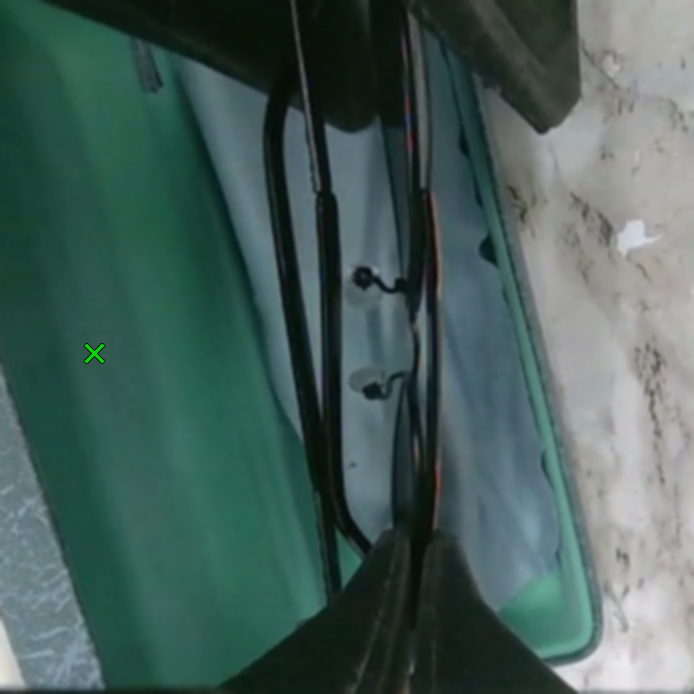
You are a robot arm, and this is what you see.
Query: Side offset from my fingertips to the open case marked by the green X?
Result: 0.057 m to the left
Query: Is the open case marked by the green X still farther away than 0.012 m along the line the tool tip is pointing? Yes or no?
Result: yes
